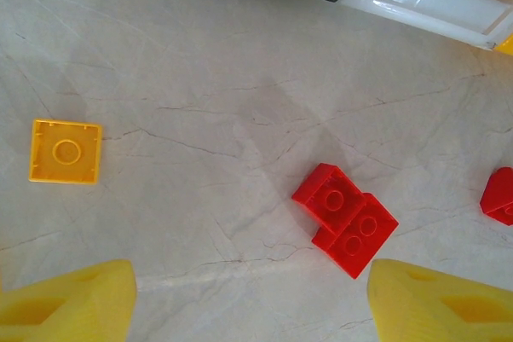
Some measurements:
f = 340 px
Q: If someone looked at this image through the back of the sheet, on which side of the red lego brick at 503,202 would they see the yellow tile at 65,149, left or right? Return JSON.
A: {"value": "right"}
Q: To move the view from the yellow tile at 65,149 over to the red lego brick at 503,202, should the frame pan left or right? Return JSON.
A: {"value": "right"}
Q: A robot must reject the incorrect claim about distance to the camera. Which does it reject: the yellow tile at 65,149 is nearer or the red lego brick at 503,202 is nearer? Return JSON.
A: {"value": "the red lego brick is nearer"}
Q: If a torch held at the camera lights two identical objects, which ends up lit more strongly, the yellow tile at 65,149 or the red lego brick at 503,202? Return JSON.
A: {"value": "the yellow tile"}
